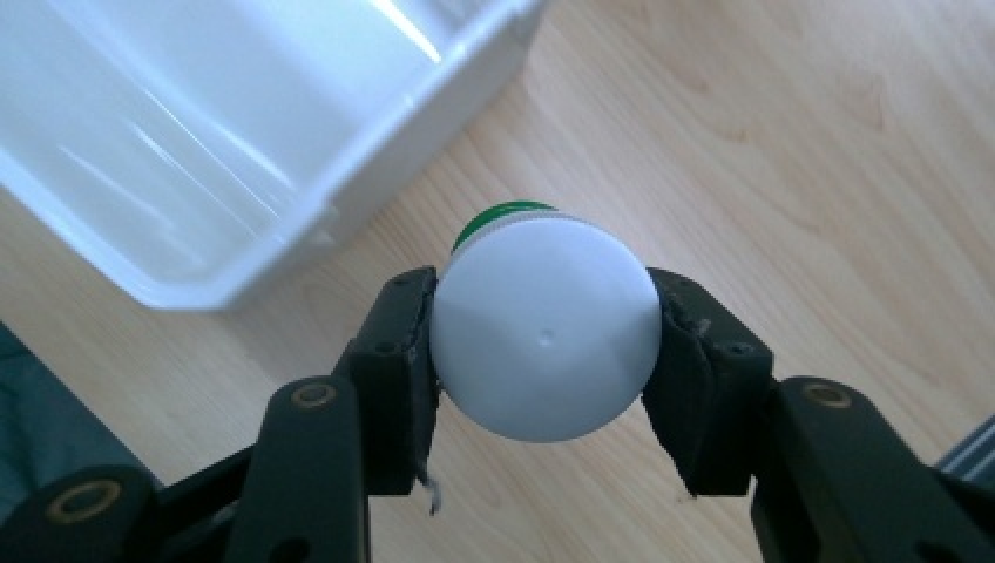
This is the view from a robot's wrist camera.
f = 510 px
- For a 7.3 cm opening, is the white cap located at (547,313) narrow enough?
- Yes.
